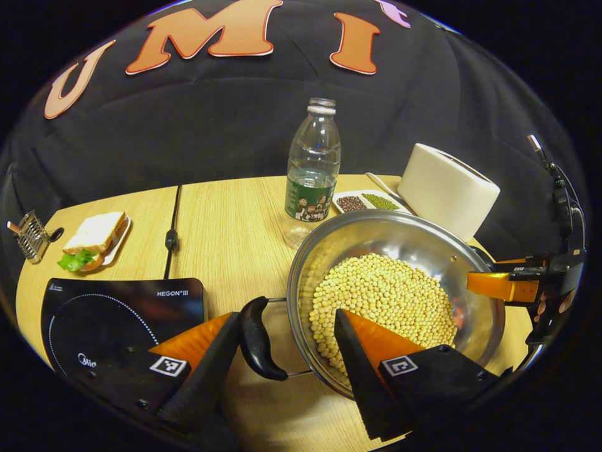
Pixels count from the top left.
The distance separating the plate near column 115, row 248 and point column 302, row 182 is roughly 12.5 inches.
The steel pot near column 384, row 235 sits 10.3 inches from the camera.
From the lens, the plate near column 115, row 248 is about 8.6 inches away.
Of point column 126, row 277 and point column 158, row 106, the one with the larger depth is point column 158, row 106.
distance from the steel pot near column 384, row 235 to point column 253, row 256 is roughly 7.4 inches
